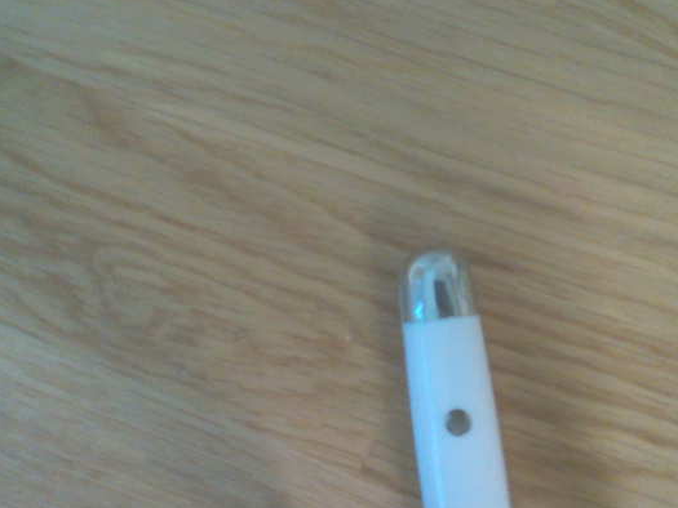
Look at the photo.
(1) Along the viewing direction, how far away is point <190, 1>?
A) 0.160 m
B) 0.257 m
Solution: A)
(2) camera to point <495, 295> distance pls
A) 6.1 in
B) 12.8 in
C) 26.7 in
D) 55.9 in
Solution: A)
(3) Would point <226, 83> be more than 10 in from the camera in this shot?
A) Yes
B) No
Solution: B)
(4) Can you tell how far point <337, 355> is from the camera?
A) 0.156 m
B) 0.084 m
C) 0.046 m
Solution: A)
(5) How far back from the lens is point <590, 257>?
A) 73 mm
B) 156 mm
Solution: B)
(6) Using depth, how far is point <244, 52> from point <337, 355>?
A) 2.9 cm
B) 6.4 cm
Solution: B)
